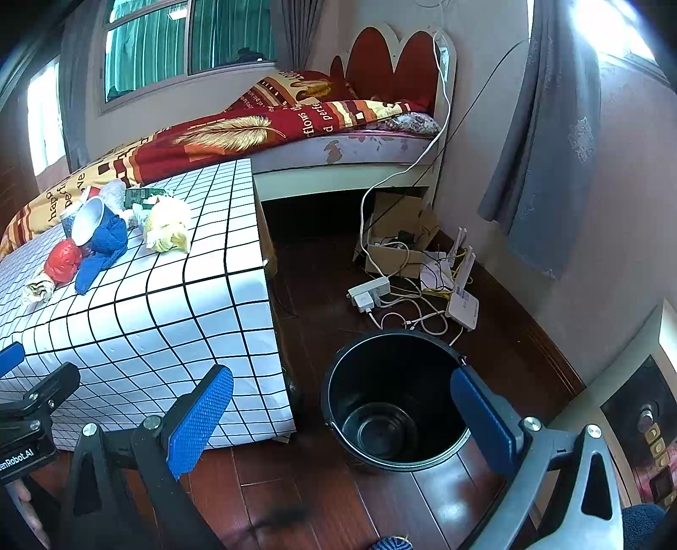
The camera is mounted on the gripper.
Between the point at (390,361) and the point at (379,232), the lens is nearest to the point at (390,361).
Along the camera's viewing axis, the point at (142,270) is 9.1 in out.
Depth-wise, of the point at (545,360) and the point at (184,185), the nearer is the point at (184,185).
